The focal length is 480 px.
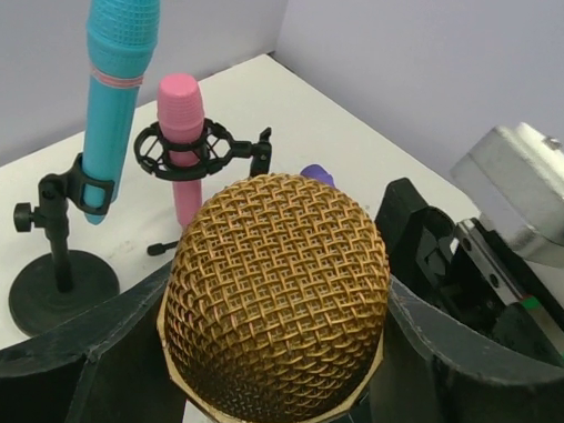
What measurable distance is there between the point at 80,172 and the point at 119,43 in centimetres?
13.6

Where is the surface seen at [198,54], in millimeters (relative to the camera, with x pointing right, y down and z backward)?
(-145, -273, -843)

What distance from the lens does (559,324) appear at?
0.583ft

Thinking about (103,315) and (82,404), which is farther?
(103,315)

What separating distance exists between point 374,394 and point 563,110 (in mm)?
769

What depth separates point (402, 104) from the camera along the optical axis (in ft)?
2.964

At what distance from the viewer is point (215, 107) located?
2.765 ft

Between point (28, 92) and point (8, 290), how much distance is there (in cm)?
25.8

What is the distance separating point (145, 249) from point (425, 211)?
0.474 m

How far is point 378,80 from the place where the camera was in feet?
2.989

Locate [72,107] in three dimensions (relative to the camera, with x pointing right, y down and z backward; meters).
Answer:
(-0.302, -0.151, -0.701)

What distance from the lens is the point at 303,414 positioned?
9.9 centimetres

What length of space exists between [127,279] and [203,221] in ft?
1.710

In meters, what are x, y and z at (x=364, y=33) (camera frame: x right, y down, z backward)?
(0.154, -0.328, -0.883)

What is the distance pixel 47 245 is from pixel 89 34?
0.363 metres

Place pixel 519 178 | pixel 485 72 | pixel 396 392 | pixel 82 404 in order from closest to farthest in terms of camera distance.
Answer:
pixel 82 404 < pixel 396 392 < pixel 519 178 < pixel 485 72

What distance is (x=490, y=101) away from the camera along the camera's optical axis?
2.610ft

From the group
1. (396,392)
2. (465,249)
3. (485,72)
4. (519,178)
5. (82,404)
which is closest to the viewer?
(82,404)

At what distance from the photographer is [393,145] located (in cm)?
89.2

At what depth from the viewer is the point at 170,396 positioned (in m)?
0.118

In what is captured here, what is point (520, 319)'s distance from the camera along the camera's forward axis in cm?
18.1

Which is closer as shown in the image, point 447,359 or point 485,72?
point 447,359

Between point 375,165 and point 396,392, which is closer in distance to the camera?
point 396,392
